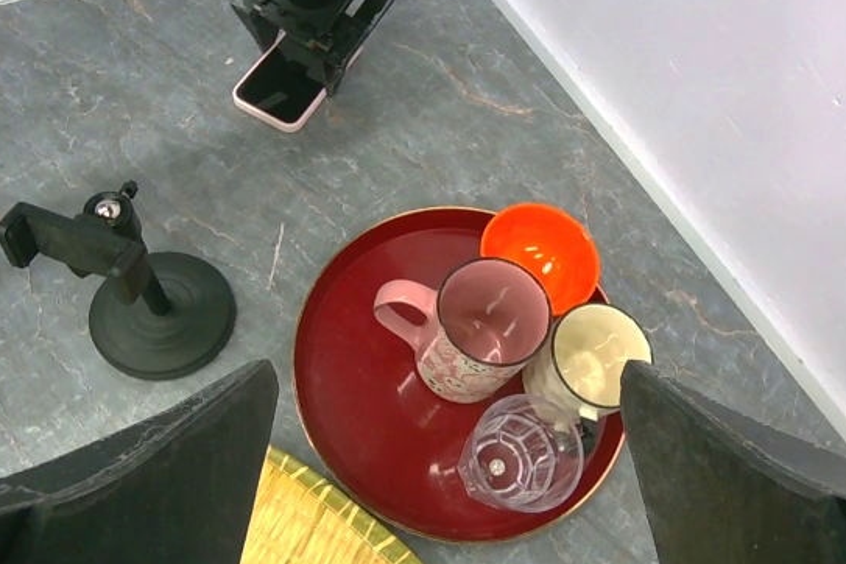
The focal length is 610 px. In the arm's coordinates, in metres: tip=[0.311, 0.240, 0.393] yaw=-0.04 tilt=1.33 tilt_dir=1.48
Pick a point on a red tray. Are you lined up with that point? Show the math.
Red tray: at (390, 440)
Going straight down, the gripper lands at: (348, 520)
Gap right in the picture ≈ 0.032 m
Gap up in the picture ≈ 0.066 m
Picture right, in the arm's axes = (cos(yaw), sin(yaw)) = (cos(-0.04), sin(-0.04)) = (0.999, -0.040)
Picture up, in the arm's axes = (-sin(yaw), cos(yaw)) = (0.040, 0.999)
Move = gap right × picture right + gap up × picture up = 0.032 × (0.999, -0.040) + 0.066 × (0.040, 0.999) = (0.035, 0.065) m
Goal = tip + move = (0.311, 0.240) + (0.035, 0.065) = (0.346, 0.305) m
Distance to move = √(0.035² + 0.065²) = 0.074 m
Lined up (within 0.02 m)? 0.074 ≥ 0.02, so no
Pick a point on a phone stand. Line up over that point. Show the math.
Phone stand: at (165, 337)
Going straight down, the gripper lands at: (348, 520)
Gap right in the picture ≈ -0.156 m
Gap up in the picture ≈ 0.138 m
Picture right, in the arm's axes = (cos(yaw), sin(yaw)) = (cos(-0.04), sin(-0.04)) = (0.999, -0.040)
Picture up, in the arm's axes = (-sin(yaw), cos(yaw)) = (0.040, 0.999)
Move = gap right × picture right + gap up × picture up = -0.156 × (0.999, -0.040) + 0.138 × (0.040, 0.999) = (-0.150, 0.144) m
Goal = tip + move = (0.311, 0.240) + (-0.150, 0.144) = (0.161, 0.384) m
Distance to move = √((-0.150)² + 0.144²) = 0.208 m
Lined up before the move (within 0.02 m)? 0.208 ≥ 0.02, so no
